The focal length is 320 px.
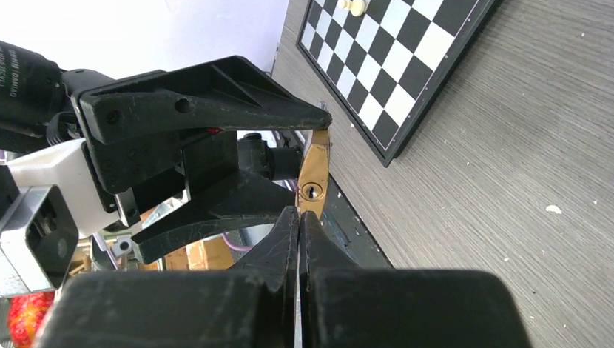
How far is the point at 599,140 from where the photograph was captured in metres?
0.226

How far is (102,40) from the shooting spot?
62.1cm

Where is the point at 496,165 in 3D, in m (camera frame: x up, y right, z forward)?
(0.008, 0.174, 0.293)

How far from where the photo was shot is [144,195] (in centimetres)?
21.0

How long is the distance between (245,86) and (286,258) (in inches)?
5.95

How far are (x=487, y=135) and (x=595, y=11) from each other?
11.3cm

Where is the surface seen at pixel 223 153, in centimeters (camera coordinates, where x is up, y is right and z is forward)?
(1.5, -6.3, 24.0)

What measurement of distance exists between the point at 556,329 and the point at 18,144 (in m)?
0.433

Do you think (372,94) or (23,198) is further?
(372,94)

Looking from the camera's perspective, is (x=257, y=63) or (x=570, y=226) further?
(x=257, y=63)

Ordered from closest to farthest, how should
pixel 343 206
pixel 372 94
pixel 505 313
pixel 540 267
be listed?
pixel 505 313 < pixel 540 267 < pixel 372 94 < pixel 343 206

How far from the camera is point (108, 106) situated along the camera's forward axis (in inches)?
5.71

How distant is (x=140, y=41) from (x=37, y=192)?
0.607m

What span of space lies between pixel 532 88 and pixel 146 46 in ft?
2.236

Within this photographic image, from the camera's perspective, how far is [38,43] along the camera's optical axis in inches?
22.98

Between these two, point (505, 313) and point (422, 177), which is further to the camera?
point (422, 177)

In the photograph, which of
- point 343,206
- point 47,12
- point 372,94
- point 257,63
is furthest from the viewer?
point 257,63

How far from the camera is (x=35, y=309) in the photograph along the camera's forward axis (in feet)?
9.719

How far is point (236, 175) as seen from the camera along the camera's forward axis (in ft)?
0.835

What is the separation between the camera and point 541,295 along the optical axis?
26.5 centimetres

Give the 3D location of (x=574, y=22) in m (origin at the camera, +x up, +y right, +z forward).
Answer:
(0.112, 0.199, 0.236)

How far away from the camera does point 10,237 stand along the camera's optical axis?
0.133 m

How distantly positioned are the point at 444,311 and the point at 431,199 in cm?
35.2
